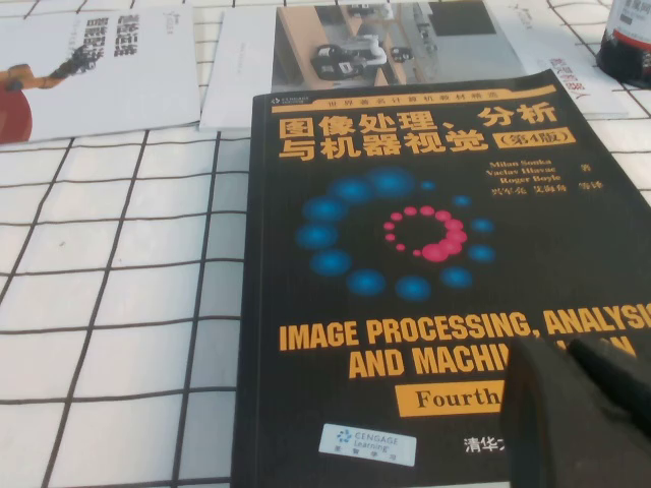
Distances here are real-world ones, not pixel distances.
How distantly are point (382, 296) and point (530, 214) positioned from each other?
8.8 cm

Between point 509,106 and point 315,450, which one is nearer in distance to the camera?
point 315,450

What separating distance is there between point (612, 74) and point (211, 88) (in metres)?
0.297

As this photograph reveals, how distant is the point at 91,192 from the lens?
0.368 m

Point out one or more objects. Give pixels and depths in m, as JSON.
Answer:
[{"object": "textbook", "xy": [407, 255], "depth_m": 0.270}]

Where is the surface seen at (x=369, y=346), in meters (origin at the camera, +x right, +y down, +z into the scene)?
(0.019, 0.036, 0.233)

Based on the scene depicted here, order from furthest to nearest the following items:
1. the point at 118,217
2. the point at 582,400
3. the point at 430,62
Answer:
1. the point at 430,62
2. the point at 118,217
3. the point at 582,400

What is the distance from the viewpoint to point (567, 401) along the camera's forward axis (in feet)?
0.293

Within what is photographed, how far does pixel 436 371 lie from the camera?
223 millimetres

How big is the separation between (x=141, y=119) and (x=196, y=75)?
0.232ft

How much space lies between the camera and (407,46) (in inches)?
19.87

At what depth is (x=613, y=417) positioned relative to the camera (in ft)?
0.285

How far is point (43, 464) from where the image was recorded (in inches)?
9.42

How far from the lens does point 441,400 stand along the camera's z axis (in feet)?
0.702

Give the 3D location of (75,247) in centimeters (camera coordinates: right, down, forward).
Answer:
(-13.0, -0.2, 33.2)

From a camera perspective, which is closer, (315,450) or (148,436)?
(315,450)

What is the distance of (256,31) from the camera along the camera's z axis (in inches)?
21.14

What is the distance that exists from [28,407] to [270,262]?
11.6 centimetres
